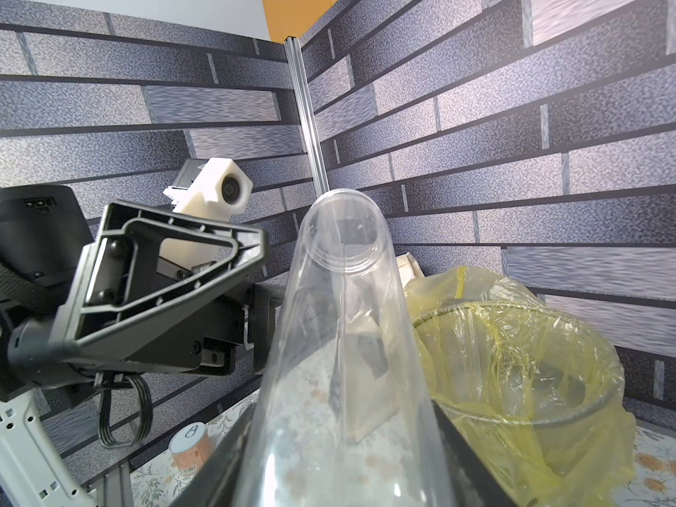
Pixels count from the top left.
Query: Could you check if the spot at pixel (382, 53) is closer to the camera than 0.5 m? (Y/N)
Result: N.
Query: Please identify which of the spot at pixel (14, 440) and the spot at pixel (136, 110) is nearest the camera.
Result: The spot at pixel (14, 440), I think.
Query: I want to know how far the spot at pixel (80, 238) is from the camera. Measure in m.
Result: The camera is 0.186 m from the spot at pixel (80, 238).
Query: Could you check which is nearer to the camera, the spot at pixel (459, 61) or the spot at pixel (347, 119)?
Result: The spot at pixel (459, 61) is in front.
Query: What distance separates the spot at pixel (156, 115) from the camera? Measure in m.
Result: I'd say 0.701 m.
